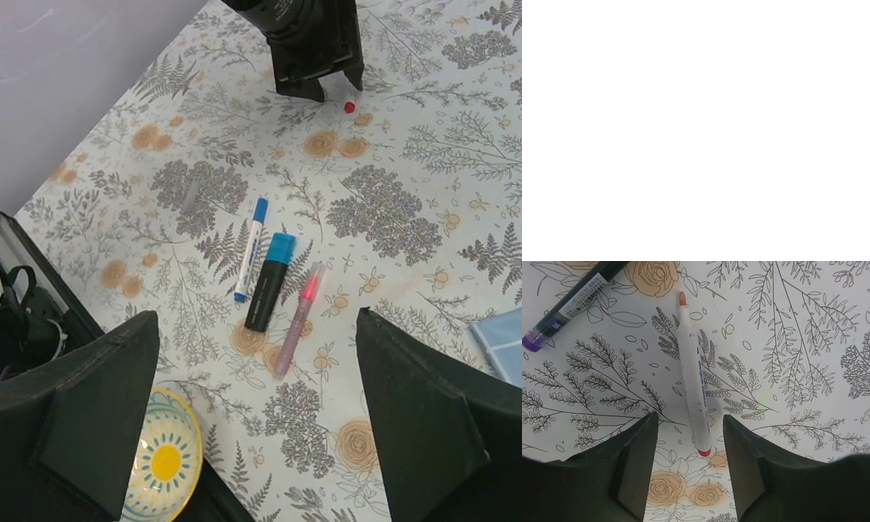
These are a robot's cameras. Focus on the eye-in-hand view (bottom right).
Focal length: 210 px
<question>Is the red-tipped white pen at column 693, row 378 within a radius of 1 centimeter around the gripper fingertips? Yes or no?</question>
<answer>no</answer>
